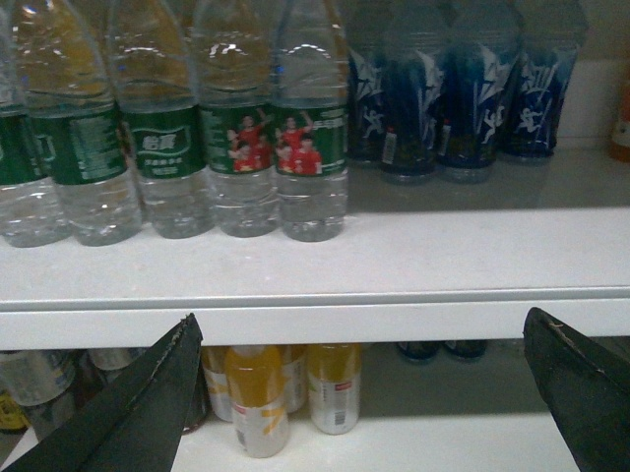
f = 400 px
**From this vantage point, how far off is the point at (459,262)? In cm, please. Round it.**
33 centimeters

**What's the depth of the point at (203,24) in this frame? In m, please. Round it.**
0.29 meters

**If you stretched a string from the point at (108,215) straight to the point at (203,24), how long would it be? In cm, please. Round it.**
18 centimeters

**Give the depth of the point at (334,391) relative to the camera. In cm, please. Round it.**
47 centimeters

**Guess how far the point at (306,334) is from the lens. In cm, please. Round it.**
30 centimeters

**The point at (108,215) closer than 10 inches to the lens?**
no

